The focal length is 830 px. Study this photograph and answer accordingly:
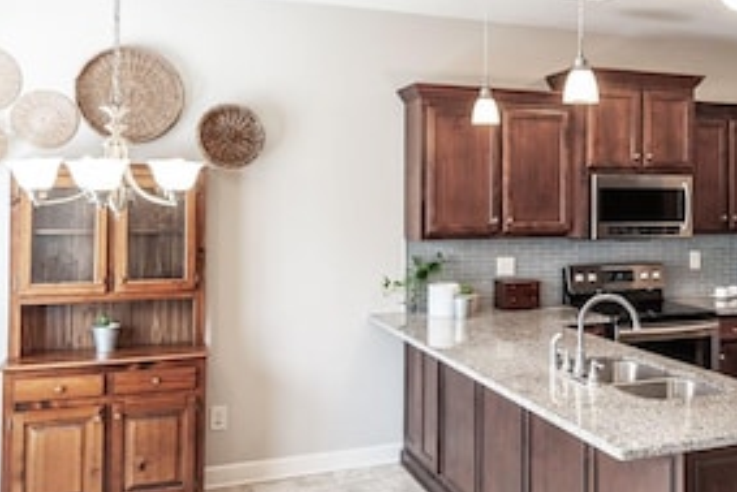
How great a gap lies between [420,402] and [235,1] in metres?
2.50

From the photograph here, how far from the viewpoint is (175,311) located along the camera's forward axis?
186 inches

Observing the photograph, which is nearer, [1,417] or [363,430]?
[1,417]

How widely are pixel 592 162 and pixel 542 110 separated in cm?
45

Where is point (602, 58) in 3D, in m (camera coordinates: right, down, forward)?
(1.60, -1.28, 5.45)

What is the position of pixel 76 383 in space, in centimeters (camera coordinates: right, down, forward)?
(-133, 63, 423)

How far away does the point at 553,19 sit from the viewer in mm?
5026

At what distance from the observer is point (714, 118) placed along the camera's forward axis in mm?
5395

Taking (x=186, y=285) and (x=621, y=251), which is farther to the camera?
(x=621, y=251)

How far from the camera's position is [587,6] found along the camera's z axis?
4645 mm

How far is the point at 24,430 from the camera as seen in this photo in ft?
13.7

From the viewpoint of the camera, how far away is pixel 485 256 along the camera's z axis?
17.1ft

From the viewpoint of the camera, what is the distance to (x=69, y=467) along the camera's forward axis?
4256 mm

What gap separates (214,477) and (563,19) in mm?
3365

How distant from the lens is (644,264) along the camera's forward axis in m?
5.42

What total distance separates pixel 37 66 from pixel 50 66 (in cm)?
6

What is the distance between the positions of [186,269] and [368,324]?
3.78 feet

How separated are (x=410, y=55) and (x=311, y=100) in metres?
0.68

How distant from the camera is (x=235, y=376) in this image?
16.1 ft

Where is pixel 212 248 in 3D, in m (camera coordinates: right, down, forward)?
(-0.83, 0.00, 4.82)
